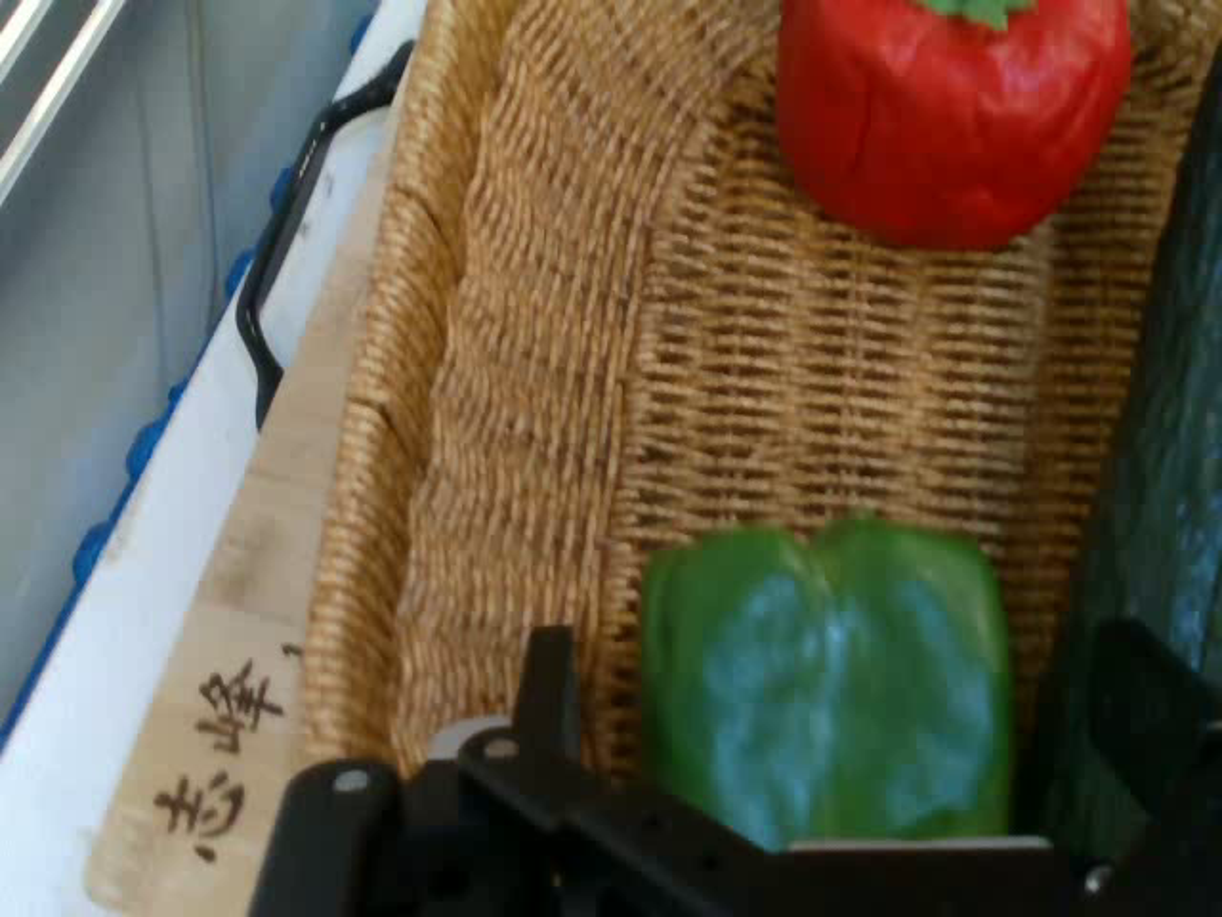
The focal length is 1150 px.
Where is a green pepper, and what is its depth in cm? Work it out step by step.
Location: (823, 700)
Opposite edges: (642, 696), (1008, 671)
Span in pixels = √((1008 - 642)² + (696 - 671)²) = 367 px
Physical span ≈ 7.1 cm
Depth = focal length · physical span / span in pixels = 1150 · 7.1 / 367 = 22.2 cm
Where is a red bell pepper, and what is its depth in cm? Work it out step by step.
Location: (953, 111)
Opposite edges: (778, 125), (1112, 125)
Span in pixels = 1112 - 778 = 334 px
Physical span ≈ 7.1 cm
Depth = focal length · physical span / span in pixels = 1150 · 7.1 / 334 = 24.4 cm
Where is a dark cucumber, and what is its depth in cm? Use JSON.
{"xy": [1169, 461], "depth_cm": 22.2}
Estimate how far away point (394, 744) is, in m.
0.212
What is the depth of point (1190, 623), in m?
0.211
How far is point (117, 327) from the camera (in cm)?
60.0
